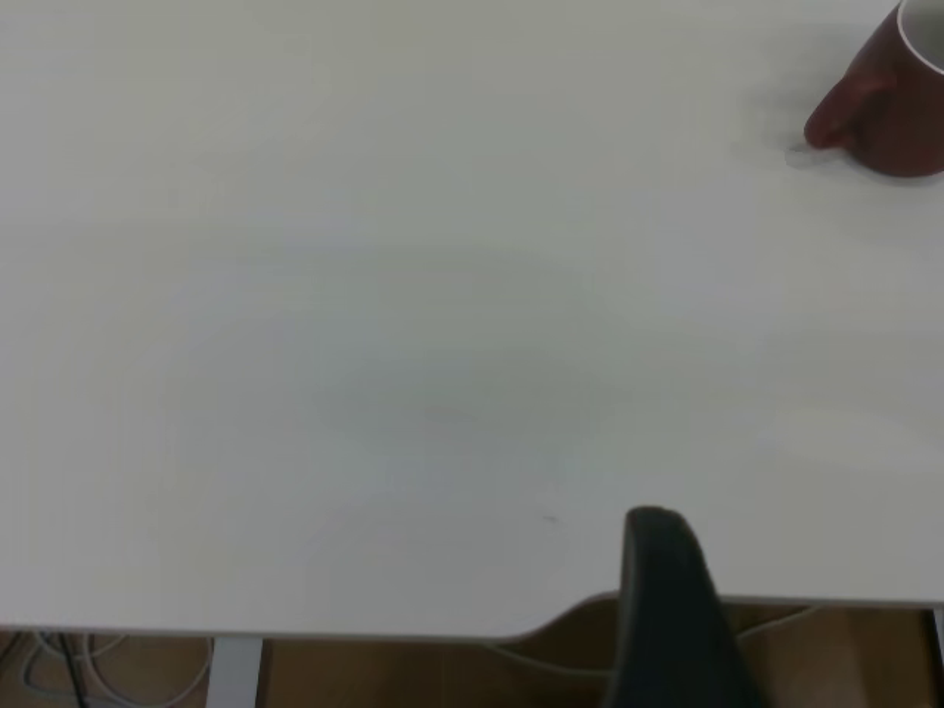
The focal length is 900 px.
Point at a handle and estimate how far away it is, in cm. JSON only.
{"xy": [828, 126], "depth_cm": 57.1}
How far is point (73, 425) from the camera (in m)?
0.485
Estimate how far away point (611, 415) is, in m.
0.510
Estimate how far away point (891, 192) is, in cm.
59.3
